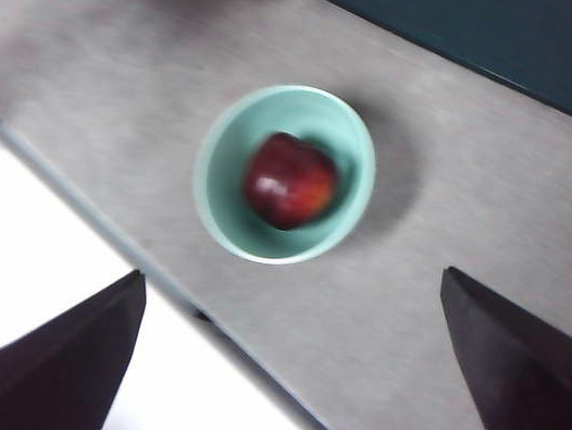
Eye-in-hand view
how far forward along the approach axis is the bowl @ x=222, y=203 relative to the finger tips
Roughly is fine. -> 0.20m
from the fingertips, is the tray @ x=502, y=5 under 0.5m away
Answer yes or no. -> yes
Side of the bowl @ x=222, y=203 with respect to the end effector: left or right? -> left
